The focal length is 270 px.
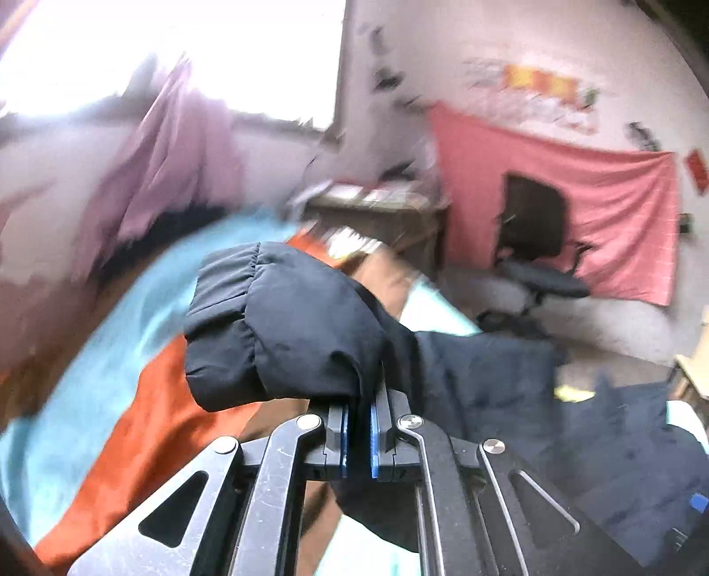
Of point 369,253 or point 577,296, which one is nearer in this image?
point 369,253

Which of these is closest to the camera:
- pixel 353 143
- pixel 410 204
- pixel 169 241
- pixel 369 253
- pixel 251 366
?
pixel 251 366

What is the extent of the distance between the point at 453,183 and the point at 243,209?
4.336ft

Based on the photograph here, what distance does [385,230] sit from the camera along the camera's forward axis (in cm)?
76.2

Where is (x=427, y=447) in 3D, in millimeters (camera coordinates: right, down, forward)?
(19, 39, 63)

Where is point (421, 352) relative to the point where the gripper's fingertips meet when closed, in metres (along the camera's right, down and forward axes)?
(0.041, -0.001, 0.035)

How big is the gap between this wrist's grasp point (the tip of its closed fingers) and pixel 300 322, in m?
0.050

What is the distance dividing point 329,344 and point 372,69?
5.170ft

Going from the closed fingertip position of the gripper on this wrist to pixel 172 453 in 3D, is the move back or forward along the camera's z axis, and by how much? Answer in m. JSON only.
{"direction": "forward", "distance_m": 0.059}

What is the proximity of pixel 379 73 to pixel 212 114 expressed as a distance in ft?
3.667

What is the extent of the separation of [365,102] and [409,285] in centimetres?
116.1

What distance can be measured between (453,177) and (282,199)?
115.0 cm

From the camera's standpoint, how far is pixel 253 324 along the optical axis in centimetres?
9.0

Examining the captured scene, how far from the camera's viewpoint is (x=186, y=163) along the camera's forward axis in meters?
0.460

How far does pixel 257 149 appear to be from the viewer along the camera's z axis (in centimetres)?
69.3

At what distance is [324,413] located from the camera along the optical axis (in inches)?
3.24

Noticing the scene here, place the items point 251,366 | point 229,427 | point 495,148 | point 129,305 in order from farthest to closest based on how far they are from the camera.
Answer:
point 495,148
point 129,305
point 229,427
point 251,366

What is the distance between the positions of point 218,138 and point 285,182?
31.5cm

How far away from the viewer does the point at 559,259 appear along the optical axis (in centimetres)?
130.7

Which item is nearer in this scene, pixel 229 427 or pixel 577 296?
pixel 229 427

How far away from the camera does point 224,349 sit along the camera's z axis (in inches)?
3.53

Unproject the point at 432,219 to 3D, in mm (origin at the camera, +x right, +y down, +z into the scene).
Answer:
(397, -415, 1331)

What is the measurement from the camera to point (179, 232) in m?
0.445

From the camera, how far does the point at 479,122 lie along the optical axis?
1.300 m

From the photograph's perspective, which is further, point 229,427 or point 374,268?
point 374,268

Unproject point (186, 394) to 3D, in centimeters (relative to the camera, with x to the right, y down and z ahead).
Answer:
(-18.4, 10.3, 24.2)

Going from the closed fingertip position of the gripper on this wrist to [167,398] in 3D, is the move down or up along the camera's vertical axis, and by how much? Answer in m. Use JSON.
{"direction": "down", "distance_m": 0.069}
